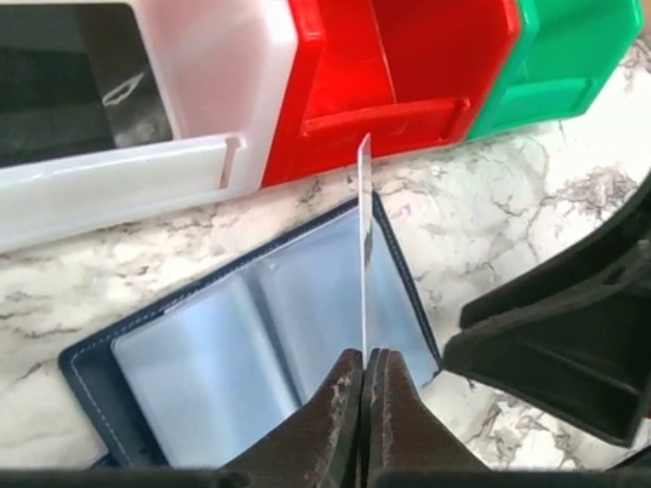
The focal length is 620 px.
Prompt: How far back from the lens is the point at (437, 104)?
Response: 28 cm

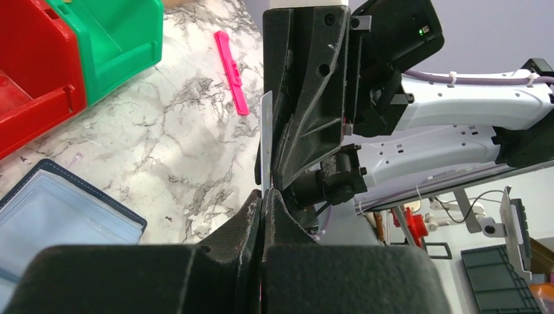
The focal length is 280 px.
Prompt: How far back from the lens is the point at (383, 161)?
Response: 45 cm

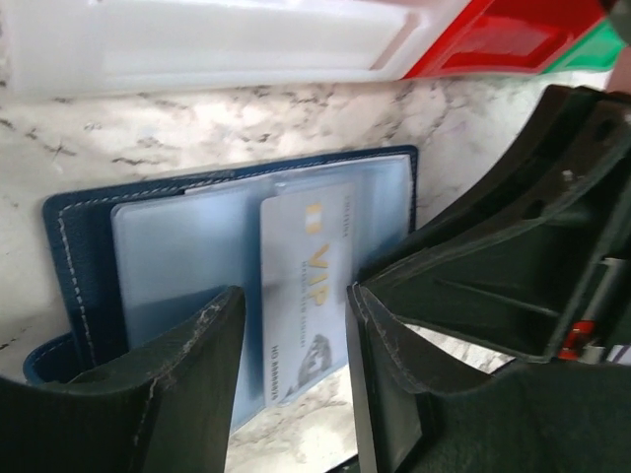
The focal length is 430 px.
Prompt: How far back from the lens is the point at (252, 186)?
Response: 15 cm

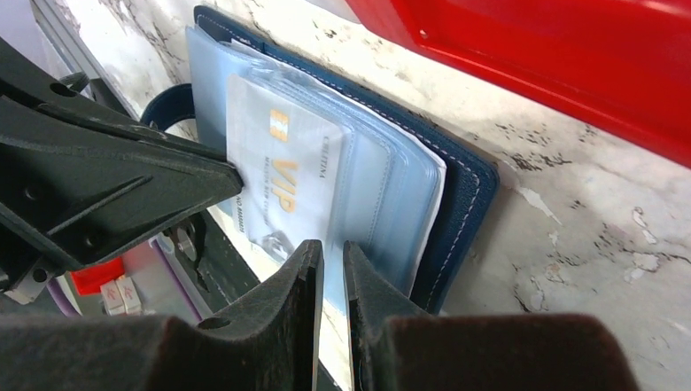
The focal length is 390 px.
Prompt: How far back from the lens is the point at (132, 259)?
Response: 59 cm

